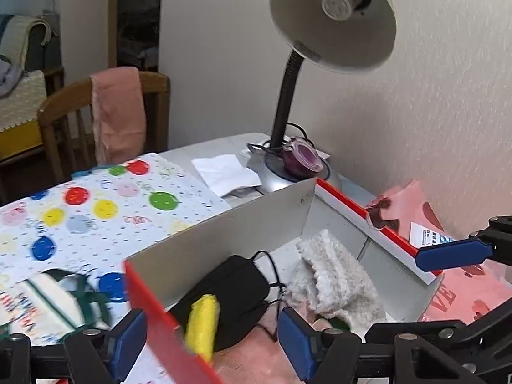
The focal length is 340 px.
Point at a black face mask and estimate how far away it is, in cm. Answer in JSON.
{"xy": [235, 290], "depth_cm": 35.2}
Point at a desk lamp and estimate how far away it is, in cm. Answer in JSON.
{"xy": [285, 99], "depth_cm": 53.0}
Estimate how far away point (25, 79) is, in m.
1.407
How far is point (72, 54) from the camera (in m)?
1.613
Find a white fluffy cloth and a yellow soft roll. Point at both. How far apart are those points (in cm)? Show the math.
White fluffy cloth: at (335, 281), depth ≈ 31.4 cm
Yellow soft roll: at (202, 327), depth ≈ 31.0 cm
Difference across the image ≈ 13.5 cm
Depth difference = 31.4 - 31.0 = 0.4 cm
Straight-line distance = √(difference across the image² + depth difference²) = √(13.5² + 0.4²) = 13.5 cm
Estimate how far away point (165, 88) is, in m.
0.992
